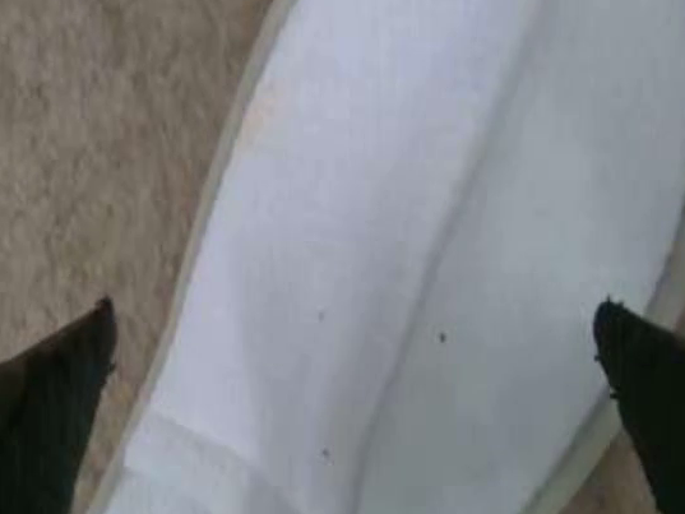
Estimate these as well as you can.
the spot at <490, 129> vs the spot at <191, 133> nearer	spot at <490, 129>
the spot at <61, 309> vs the spot at <232, 172> nearer	spot at <232, 172>
Distance (the spot at <490, 129>, the spot at <249, 105>) (millimetres)	58
estimated depth of the spot at <160, 138> (millimetres)	163
the spot at <249, 105> depth value (millimetres)	151
estimated depth of the spot at <186, 380> (millimetres)	154
